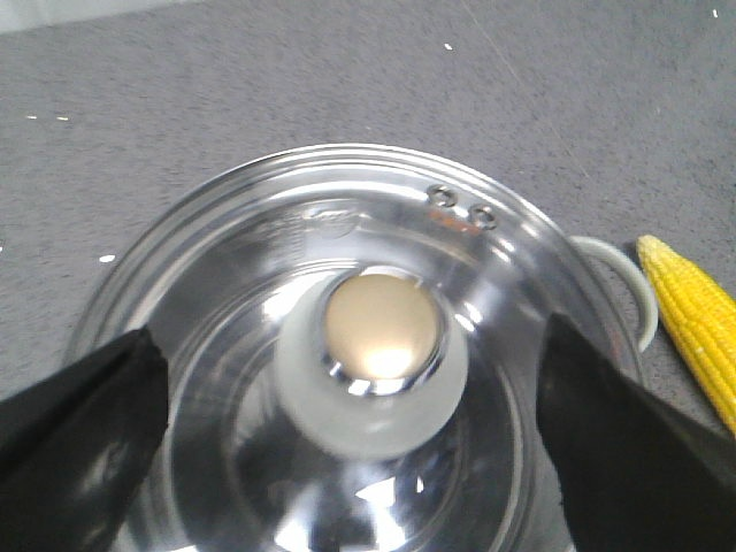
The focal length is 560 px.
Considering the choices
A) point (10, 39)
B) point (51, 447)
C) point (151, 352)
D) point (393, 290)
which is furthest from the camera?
point (10, 39)

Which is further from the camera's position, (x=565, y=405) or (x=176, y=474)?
(x=176, y=474)

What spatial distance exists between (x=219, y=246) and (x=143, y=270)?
0.038 meters

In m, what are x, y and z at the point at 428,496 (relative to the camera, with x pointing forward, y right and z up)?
(0.286, 0.030, -0.124)

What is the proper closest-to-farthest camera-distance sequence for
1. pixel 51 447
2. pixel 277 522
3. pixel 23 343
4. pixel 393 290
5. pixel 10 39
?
pixel 51 447
pixel 393 290
pixel 277 522
pixel 23 343
pixel 10 39

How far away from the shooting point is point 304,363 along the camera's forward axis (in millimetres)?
197

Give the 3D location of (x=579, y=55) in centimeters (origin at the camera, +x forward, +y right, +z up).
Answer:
(55.9, 20.7, 19.2)

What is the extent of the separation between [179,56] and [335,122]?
154 millimetres

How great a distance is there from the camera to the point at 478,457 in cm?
29.0

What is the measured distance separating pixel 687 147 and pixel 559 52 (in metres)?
0.150

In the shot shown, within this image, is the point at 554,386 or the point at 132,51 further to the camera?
the point at 132,51

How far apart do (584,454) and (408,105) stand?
17.50 inches

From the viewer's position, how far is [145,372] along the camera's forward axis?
9.1cm

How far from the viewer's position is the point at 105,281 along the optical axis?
24.6 cm

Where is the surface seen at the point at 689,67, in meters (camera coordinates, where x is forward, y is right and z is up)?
(0.565, 0.318, 0.182)

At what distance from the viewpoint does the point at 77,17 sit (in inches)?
20.43

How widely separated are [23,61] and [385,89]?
1.021ft

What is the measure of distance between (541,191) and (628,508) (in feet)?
1.351

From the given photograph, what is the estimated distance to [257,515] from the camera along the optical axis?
0.278m

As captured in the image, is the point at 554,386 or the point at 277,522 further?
the point at 277,522

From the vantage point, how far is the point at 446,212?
287 millimetres

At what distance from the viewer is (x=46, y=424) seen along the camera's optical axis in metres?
0.069

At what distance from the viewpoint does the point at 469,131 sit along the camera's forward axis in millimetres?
493
